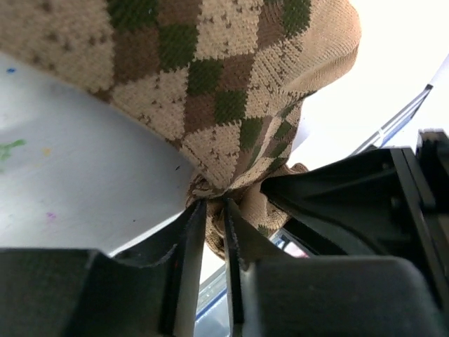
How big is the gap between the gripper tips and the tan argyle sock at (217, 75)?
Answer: 8.1 cm
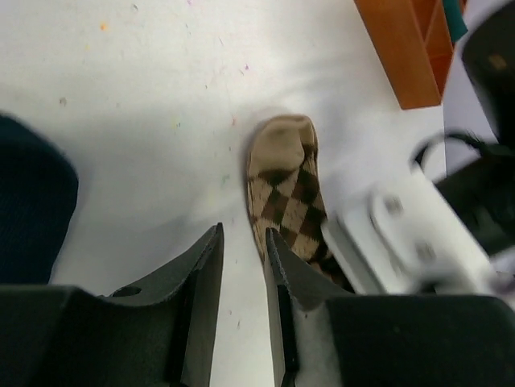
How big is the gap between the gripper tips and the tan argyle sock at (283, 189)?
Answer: 10.2 cm
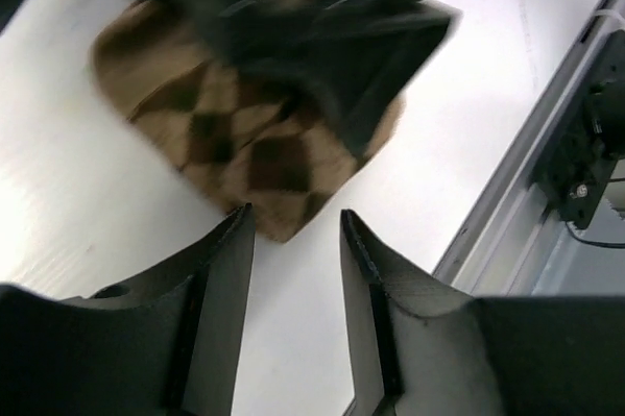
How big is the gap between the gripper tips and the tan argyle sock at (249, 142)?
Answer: 6.0 cm
